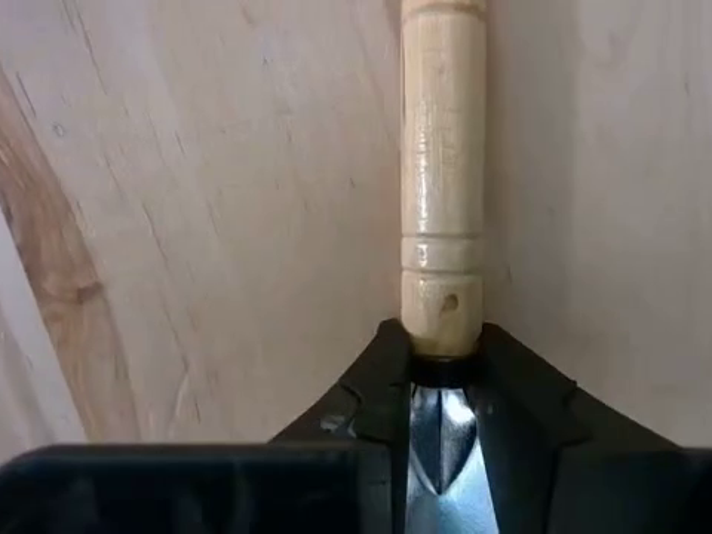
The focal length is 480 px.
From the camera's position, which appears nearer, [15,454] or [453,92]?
[453,92]

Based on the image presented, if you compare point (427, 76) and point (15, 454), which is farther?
point (15, 454)

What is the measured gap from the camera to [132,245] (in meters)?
0.103

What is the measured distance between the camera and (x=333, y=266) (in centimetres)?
10.3

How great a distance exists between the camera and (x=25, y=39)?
0.329 feet

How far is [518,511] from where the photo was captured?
6.9cm

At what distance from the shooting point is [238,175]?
0.102m

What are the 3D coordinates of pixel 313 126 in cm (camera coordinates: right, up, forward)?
(-0.8, 2.9, 10.0)

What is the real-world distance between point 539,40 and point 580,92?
0.045 ft

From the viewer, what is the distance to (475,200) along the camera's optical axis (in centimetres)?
9.0

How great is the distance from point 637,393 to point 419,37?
0.293ft

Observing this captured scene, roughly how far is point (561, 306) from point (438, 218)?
37mm

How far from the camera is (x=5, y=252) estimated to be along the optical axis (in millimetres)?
104

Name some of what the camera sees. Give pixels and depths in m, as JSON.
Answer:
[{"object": "wooden-handled trowel", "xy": [439, 163], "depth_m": 0.088}, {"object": "handle", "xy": [439, 223], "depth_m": 0.089}]

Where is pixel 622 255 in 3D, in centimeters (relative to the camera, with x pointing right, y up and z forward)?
(5.8, 0.2, 10.1)

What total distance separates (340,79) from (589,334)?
0.076 meters

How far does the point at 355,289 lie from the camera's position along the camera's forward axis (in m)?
0.103
